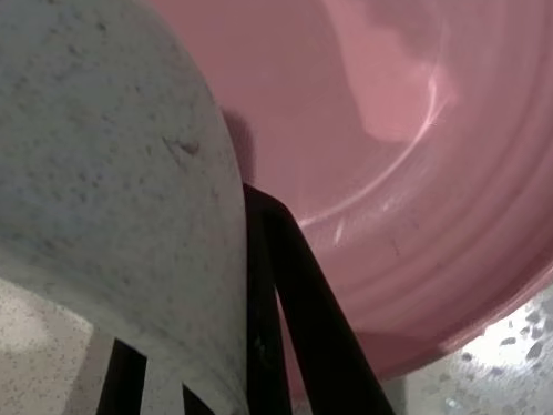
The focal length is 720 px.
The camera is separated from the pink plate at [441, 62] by 7.6 in.
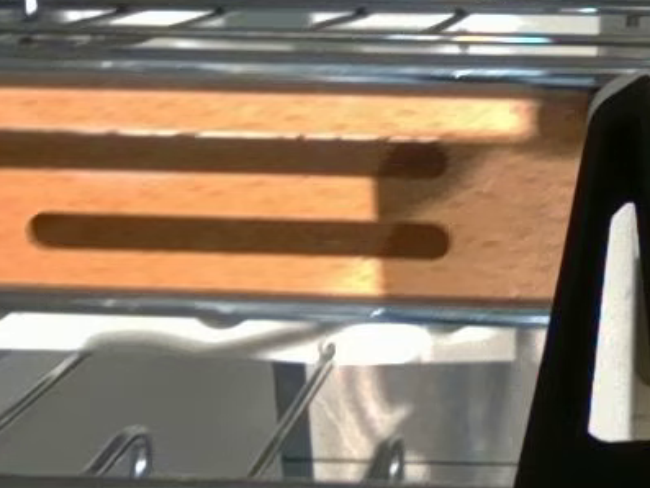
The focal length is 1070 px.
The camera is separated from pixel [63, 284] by 10.1 in.
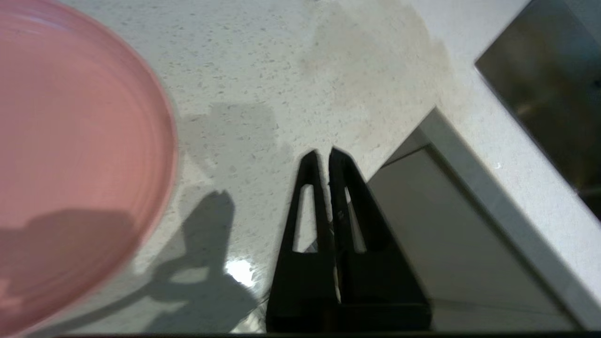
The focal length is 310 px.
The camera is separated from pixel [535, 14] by 19.7 in.
